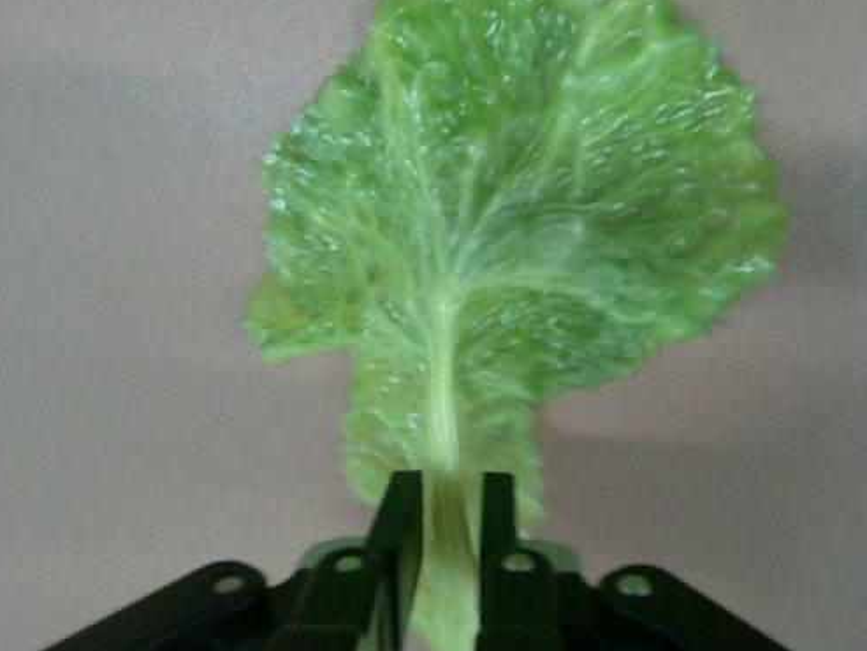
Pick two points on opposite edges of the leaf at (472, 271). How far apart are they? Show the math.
Actual span ≈ 14.1 cm
Opposite edges: (344, 445), (674, 1)
Apparent span = √((674 - 344)² + (445 - 1)²) = 553 px
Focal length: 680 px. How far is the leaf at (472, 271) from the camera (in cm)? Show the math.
Distance from the camera = focal length · actual span / apparent span = 680 · 14.1 / 553 = 17.3 cm
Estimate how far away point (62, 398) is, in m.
0.197
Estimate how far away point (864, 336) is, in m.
0.172
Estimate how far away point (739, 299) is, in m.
0.172
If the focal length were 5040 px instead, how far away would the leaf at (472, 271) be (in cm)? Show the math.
Distance from the camera = focal length · actual span / apparent span = 5040 · 14.1 / 553 = 128.5 cm
